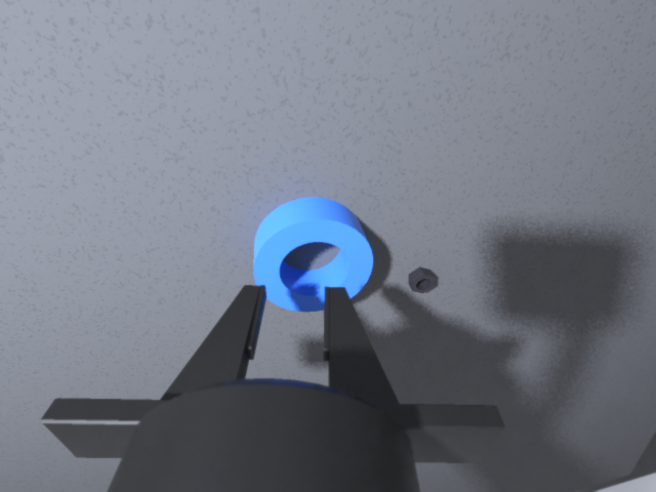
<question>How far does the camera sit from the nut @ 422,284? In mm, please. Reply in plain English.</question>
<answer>Along the camera's viewing axis, the nut @ 422,284 is 191 mm out.</answer>
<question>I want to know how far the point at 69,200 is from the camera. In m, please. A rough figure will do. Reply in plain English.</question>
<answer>The distance from the camera to the point at 69,200 is 0.13 m.</answer>
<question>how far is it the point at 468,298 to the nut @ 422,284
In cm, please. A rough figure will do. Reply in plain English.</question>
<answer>The point at 468,298 and the nut @ 422,284 sit about 4 cm from each other.</answer>
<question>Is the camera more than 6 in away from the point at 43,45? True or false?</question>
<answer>False.</answer>
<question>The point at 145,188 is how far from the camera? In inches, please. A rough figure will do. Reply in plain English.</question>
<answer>Relative to the camera, the point at 145,188 sits at a depth of 5 in.</answer>
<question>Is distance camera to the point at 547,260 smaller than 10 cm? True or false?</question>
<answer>False.</answer>
